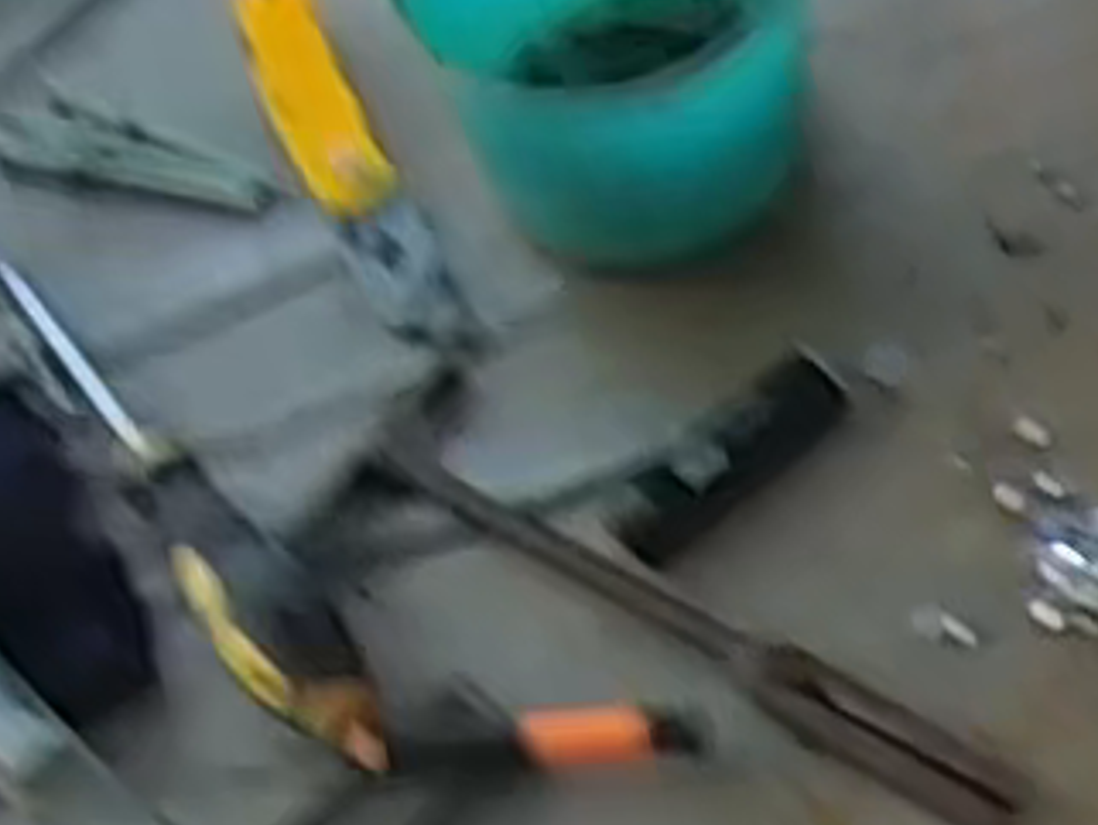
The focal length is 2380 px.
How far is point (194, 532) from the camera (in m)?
0.664
